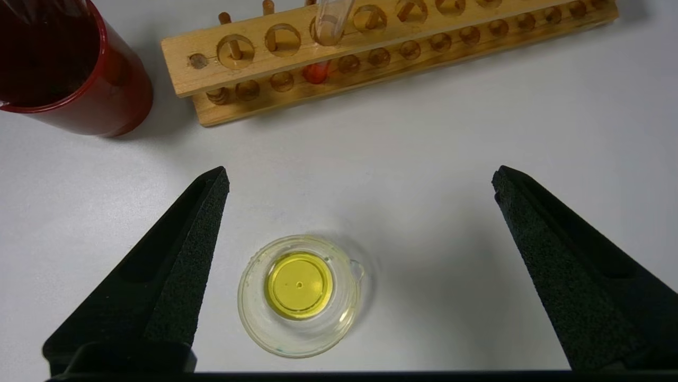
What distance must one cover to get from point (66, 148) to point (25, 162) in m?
0.031

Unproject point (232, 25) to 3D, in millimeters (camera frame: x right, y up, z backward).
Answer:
(-63, 99, -208)

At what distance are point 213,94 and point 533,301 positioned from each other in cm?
33.2

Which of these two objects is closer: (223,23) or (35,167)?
(223,23)

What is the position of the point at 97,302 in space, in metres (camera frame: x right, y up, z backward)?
(-0.048, -0.023, -0.069)

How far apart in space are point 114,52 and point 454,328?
333 millimetres

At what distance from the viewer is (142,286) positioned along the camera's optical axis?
0.072m

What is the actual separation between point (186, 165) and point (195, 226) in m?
0.213

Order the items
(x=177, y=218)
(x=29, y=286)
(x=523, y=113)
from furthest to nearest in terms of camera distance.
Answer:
(x=523, y=113) > (x=29, y=286) > (x=177, y=218)

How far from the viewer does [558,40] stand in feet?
1.116

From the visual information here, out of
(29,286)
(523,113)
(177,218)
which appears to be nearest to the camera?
(177,218)

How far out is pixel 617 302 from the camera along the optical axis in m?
0.068

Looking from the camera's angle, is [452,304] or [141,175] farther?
[452,304]

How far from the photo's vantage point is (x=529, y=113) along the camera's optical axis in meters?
0.329

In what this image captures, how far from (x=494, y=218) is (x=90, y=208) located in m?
0.348

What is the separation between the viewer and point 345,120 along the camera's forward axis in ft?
0.997

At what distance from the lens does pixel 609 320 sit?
0.225 ft

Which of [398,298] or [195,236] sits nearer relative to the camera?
[195,236]

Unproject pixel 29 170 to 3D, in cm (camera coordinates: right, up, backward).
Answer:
(-24.2, 1.4, -26.8)

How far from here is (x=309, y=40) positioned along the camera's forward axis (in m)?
0.215

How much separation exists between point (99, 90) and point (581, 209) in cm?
40.9

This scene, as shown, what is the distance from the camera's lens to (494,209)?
0.318 metres

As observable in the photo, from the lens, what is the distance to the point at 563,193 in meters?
0.329
